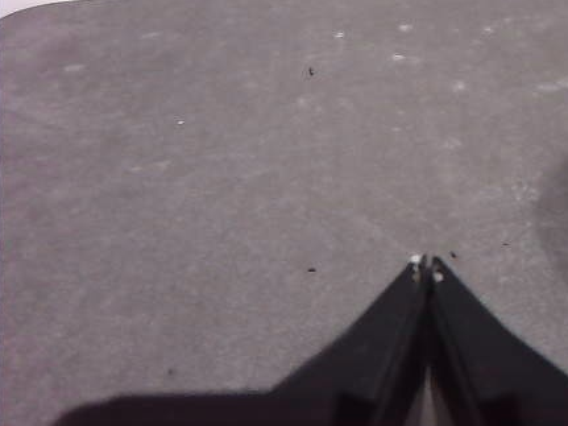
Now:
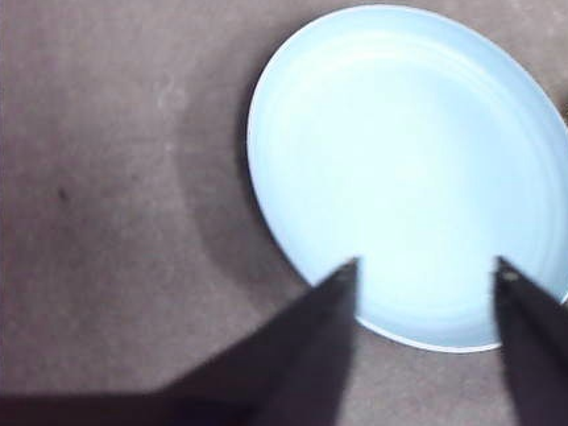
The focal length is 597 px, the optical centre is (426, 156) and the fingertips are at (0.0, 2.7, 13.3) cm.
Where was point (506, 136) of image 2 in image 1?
out of view
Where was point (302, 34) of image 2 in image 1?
out of view
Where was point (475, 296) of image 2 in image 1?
out of view
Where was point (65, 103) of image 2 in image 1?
[451, 202]
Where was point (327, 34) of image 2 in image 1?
out of view
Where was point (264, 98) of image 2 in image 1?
out of view
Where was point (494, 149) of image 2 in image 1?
out of view
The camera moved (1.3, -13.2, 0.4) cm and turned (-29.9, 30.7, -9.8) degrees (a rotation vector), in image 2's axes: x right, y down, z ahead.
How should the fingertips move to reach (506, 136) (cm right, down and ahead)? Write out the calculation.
Same point in image 1: out of view, so can't triangulate
Depth ≈ 37.4 cm
Right of the camera = (x - centre x) · depth / focal length = (506 - 426) · 37.4 / 597 = 5.0 cm
Down from the camera = (y - centre y) · depth / focal length = (136 - 156) · 37.4 / 597 = -1.3 cm
From the fingertips = (right, down, depth) - fingertips = (5.0, -1.3, 37.4) - (0.0, 2.7, 13.3) = (5.0, -4.0, 24.1) cm
Between the fingers? no
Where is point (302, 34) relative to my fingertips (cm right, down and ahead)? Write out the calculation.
Same point in image 1: out of view, so can't triangulate
Depth ≈ 32.1 cm
Right of the camera = (x - centre x) · depth / focal length = (302 - 426) · 32.1 / 597 = -6.7 cm
Down from the camera = (y - centre y) · depth / focal length = (34 - 156) · 32.1 / 597 = -6.6 cm
From the fingertips = (right, down, depth) - fingertips = (-6.7, -6.6, 32.1) - (0.0, 2.7, 13.3) = (-6.7, -9.3, 18.8) cm
Between the fingers? no
